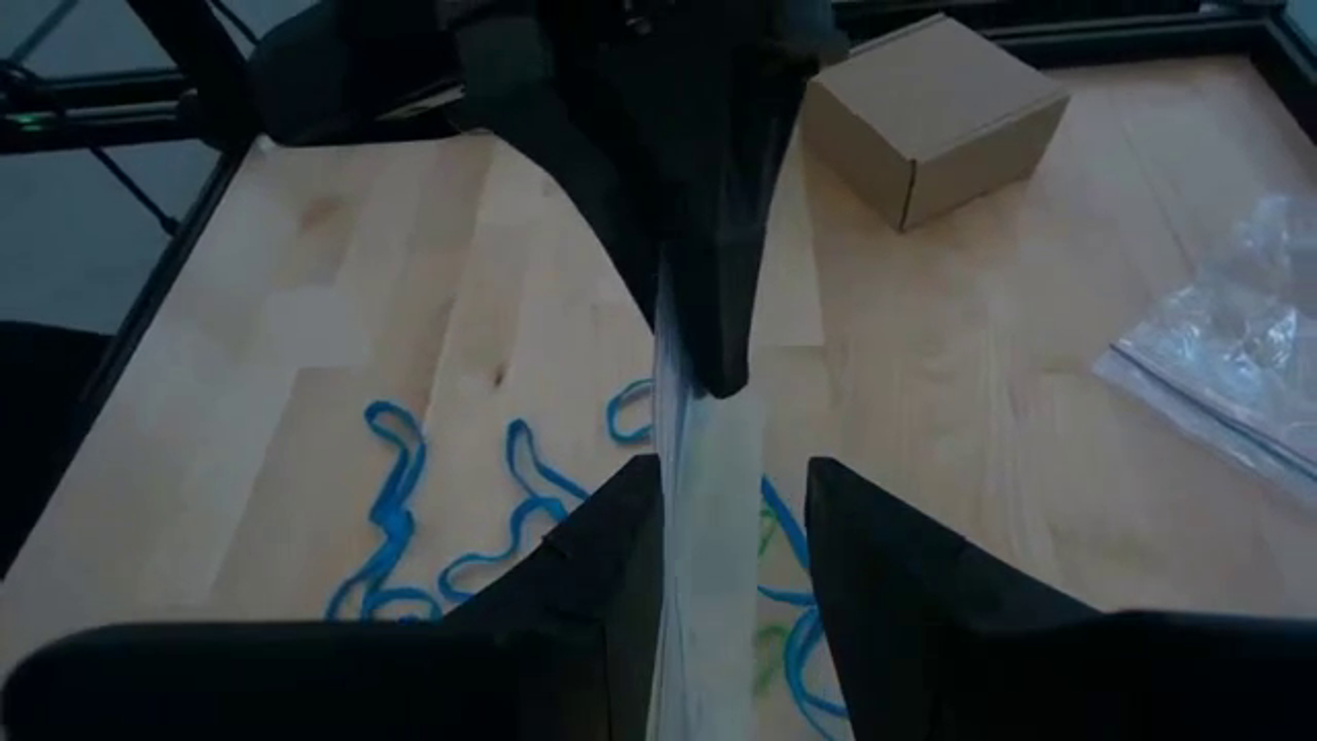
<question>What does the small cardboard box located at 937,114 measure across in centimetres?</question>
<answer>12.0 centimeters</answer>
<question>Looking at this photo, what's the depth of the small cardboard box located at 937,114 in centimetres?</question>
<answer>36.9 centimeters</answer>
